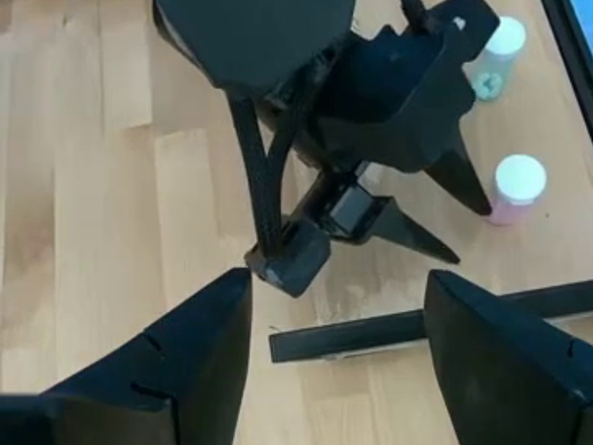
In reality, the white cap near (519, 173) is 2.7 cm wide.
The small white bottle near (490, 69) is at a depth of 33.8 cm.
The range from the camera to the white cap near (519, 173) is 28.8 cm.
